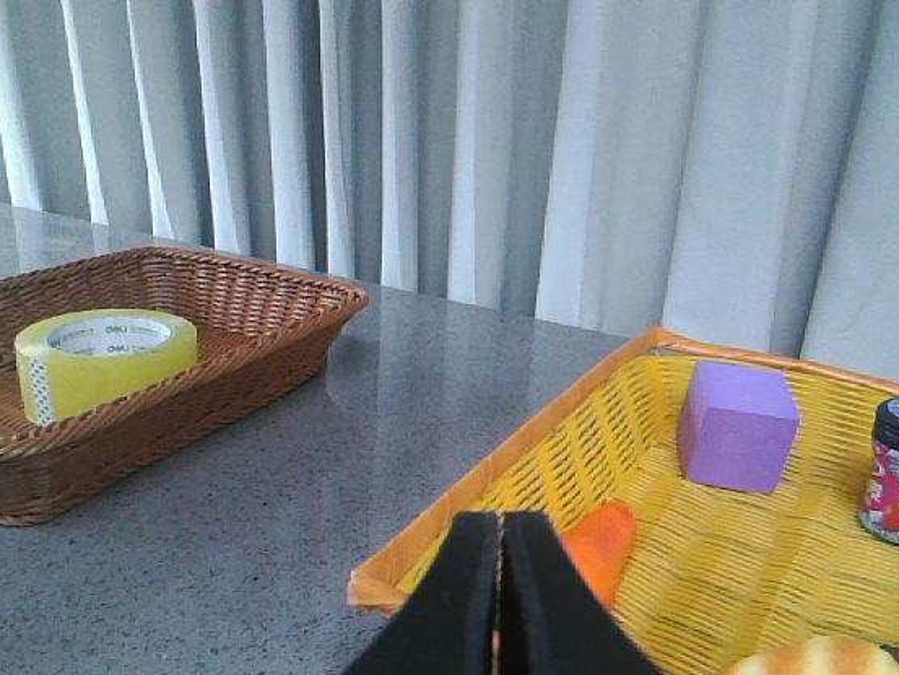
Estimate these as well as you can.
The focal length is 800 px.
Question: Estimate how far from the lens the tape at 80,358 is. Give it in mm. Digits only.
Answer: 522

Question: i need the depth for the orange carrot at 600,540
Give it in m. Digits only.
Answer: 0.399

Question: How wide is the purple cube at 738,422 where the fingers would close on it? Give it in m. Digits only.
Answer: 0.075

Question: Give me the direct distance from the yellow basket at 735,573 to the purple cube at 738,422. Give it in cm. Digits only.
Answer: 9.8

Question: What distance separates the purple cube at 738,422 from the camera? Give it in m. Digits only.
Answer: 0.495

